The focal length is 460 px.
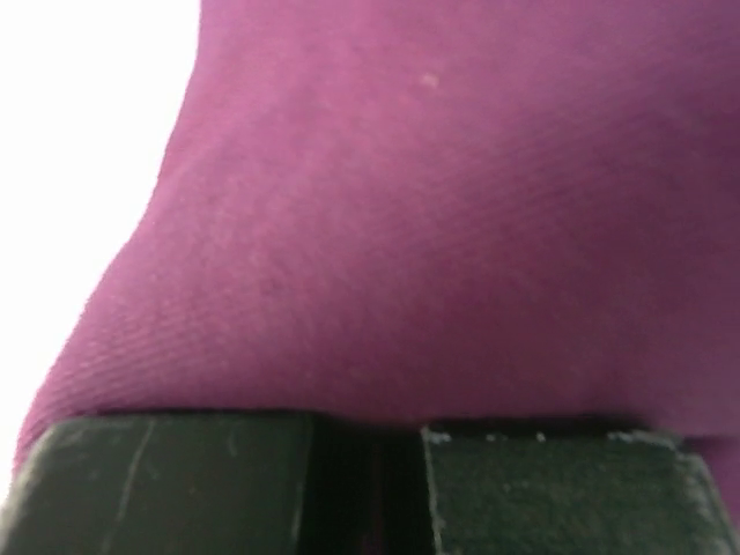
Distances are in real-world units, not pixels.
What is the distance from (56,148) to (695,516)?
23.83 inches

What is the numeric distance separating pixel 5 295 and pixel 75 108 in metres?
0.233

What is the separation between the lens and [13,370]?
0.556 metres

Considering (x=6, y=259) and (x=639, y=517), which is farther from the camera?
(x=6, y=259)

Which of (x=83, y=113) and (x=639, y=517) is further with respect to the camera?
(x=83, y=113)

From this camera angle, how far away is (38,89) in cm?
45.6

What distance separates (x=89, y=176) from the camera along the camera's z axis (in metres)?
0.505

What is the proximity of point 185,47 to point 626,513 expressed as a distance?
58.0 cm

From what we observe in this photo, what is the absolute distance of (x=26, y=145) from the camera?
0.470 m

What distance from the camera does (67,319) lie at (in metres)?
0.557

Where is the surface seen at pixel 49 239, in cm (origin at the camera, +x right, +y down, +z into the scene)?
(-37.8, -5.1, 51.5)

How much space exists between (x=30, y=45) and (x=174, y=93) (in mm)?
130

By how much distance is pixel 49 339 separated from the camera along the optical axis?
1.833 ft

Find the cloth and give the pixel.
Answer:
[439, 231]

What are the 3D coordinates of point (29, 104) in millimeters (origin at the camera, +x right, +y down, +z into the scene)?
(-356, -184, 458)

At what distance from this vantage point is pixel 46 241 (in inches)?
20.26

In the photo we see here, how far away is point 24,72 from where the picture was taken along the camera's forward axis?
0.447 m

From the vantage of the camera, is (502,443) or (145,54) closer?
(502,443)
